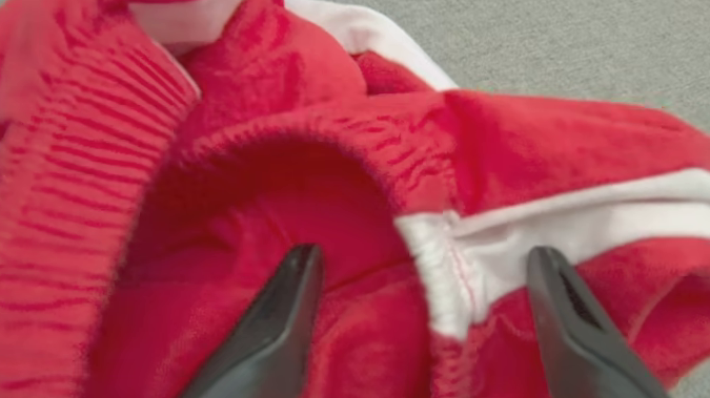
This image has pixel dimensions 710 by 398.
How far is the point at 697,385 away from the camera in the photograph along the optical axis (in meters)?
0.13

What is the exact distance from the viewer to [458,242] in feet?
0.32

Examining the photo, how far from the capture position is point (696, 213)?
0.294ft

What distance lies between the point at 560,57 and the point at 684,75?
0.06m

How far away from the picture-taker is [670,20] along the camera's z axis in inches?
9.97

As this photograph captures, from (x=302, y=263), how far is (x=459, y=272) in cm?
2.9

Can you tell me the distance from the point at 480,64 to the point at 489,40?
0.02m

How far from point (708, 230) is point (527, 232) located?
3.4 cm

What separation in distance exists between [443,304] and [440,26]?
0.16 metres

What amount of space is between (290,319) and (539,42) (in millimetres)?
187

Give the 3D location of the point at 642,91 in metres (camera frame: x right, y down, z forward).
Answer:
(0.123, -0.047, 0.210)

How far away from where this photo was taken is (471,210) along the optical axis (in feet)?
0.32

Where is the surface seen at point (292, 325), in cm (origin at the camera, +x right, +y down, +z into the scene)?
(-1.0, 2.0, 8.3)

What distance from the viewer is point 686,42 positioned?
0.794 feet

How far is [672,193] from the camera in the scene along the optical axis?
0.296ft

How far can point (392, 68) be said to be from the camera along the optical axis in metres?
0.15

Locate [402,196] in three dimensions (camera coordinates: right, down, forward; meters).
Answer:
(0.009, -0.001, 0.094)

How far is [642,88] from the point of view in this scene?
211 mm
